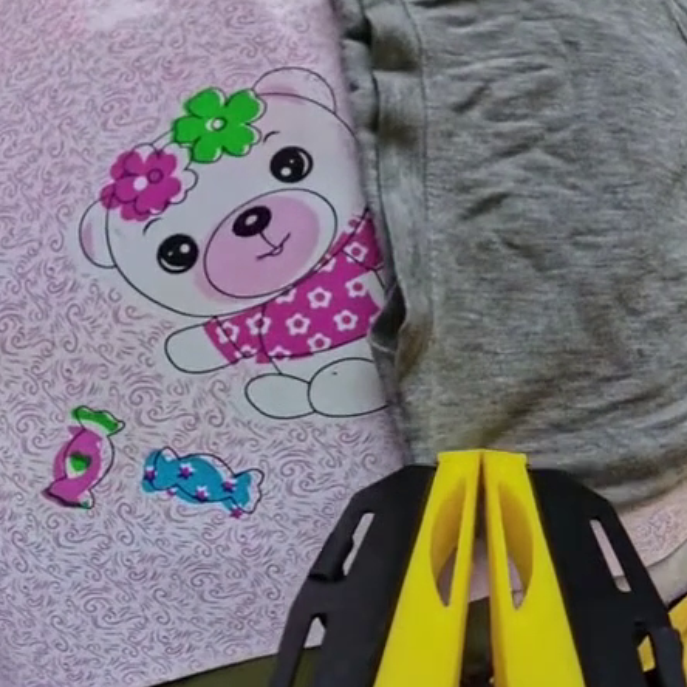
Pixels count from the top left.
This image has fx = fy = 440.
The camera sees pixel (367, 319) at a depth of 22.0 centimeters.
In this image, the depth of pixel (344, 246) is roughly 21.9 centimeters.
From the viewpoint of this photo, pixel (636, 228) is 20.1 centimeters away.
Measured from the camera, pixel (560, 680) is 4.8 centimeters away.
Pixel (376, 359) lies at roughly 20.6 centimeters from the camera.
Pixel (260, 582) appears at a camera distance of 21.4 centimeters.
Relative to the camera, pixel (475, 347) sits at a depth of 21.4 centimeters.
